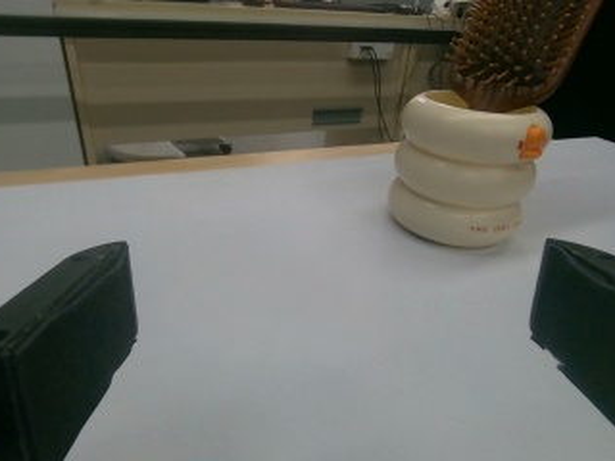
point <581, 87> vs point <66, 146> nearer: Point <581, 87>
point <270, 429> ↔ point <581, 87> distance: 118.2 centimeters
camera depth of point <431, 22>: 142.1 centimeters
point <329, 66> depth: 151.2 centimeters
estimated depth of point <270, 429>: 17.3 centimeters
